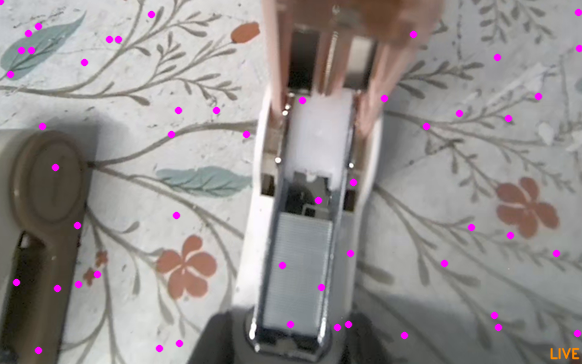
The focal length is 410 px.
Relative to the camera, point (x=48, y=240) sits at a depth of 10.8 centimetres.
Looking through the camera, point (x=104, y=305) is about 11.6 centimetres away.
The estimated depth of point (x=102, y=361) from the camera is 11.4 centimetres.
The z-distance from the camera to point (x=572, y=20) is 11.1 centimetres.
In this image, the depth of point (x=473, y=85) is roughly 11.2 centimetres.
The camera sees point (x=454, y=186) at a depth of 10.9 centimetres.
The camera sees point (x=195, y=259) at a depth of 11.4 centimetres.
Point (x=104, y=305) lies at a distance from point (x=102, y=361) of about 1.2 centimetres.
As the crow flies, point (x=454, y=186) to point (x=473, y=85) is 2.8 centimetres.
